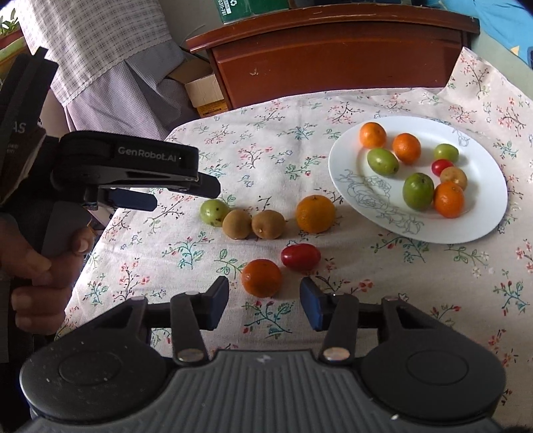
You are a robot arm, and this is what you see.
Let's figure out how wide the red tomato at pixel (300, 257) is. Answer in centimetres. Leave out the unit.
3.0
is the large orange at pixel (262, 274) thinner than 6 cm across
Yes
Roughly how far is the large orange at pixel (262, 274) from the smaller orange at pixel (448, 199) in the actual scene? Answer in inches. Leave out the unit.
6.5
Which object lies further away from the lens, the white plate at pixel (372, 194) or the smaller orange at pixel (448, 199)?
white plate
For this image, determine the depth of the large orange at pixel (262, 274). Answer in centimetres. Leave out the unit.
17.4
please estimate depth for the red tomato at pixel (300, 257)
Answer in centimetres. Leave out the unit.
18.5
